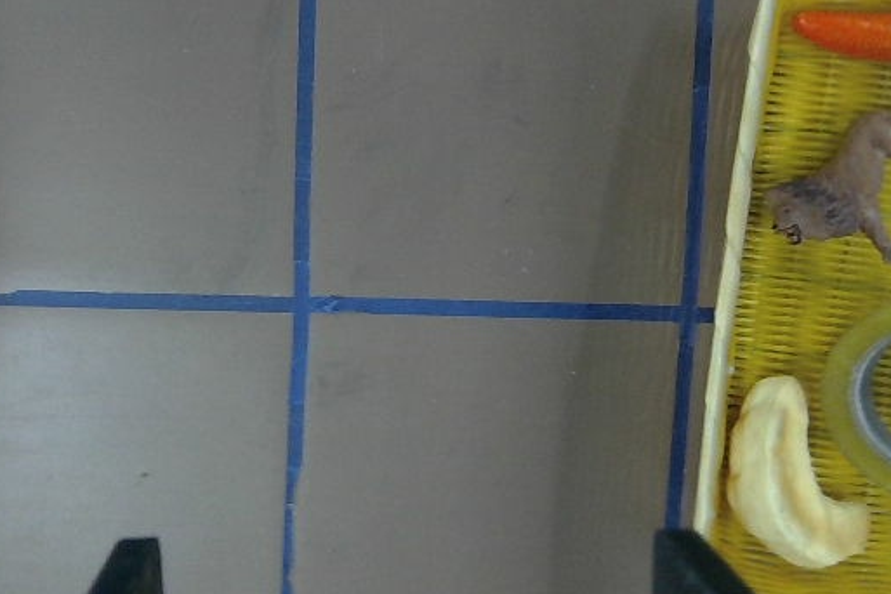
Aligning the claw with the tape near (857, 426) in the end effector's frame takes 11.1 in right and 2.6 in down.
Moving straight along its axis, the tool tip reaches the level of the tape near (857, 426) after 11.8 in.
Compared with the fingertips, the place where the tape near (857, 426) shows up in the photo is higher.
